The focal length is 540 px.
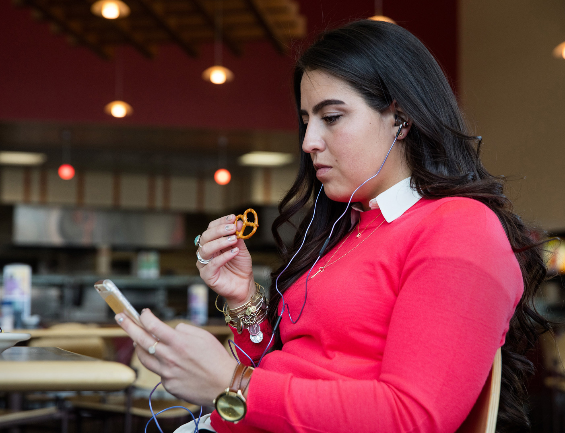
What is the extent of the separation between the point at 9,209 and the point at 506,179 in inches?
317

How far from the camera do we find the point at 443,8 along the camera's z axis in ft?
18.6

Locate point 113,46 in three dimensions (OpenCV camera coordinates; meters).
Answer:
(-1.50, -1.51, 4.75)

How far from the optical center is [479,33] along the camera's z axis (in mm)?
5590

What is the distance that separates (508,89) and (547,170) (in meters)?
0.97

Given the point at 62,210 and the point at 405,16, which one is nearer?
the point at 405,16

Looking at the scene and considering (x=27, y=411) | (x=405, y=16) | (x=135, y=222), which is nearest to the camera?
(x=27, y=411)

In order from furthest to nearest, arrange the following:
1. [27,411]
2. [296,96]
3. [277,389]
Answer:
1. [27,411]
2. [296,96]
3. [277,389]

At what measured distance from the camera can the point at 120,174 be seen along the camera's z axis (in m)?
8.26

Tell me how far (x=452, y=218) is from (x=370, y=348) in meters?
0.23

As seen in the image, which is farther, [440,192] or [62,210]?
[62,210]

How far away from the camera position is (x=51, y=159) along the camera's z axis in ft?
24.3

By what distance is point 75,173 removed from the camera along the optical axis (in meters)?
8.09

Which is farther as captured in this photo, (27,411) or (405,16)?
(405,16)

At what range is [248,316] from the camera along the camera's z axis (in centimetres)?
110

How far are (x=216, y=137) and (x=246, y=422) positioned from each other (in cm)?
530

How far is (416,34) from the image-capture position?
5.35 metres

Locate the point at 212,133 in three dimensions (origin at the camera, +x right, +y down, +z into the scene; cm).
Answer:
(-74, -88, 569)

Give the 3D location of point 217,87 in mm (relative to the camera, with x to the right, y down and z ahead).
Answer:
(-652, -1303, 5430)

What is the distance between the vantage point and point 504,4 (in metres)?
5.37

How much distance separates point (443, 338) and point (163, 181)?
798cm

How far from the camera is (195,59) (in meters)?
5.39

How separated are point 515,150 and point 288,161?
10.2ft
